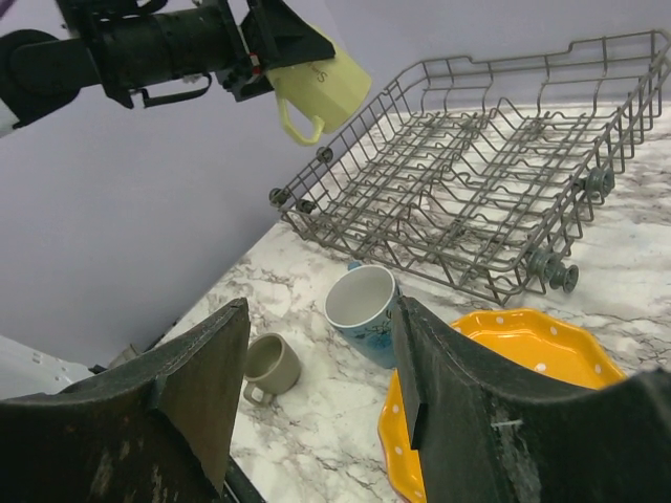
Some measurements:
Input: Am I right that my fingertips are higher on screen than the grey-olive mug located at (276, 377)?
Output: yes
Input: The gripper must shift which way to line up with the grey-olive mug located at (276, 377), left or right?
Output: left
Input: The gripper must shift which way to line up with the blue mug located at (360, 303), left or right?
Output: right
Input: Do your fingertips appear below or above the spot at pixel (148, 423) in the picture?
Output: above
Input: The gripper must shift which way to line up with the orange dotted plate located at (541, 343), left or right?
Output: right
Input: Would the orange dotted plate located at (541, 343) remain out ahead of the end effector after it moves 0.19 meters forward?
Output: no
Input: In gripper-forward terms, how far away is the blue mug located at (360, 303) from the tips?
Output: 7 inches
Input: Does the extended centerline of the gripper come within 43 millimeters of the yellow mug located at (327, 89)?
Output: no
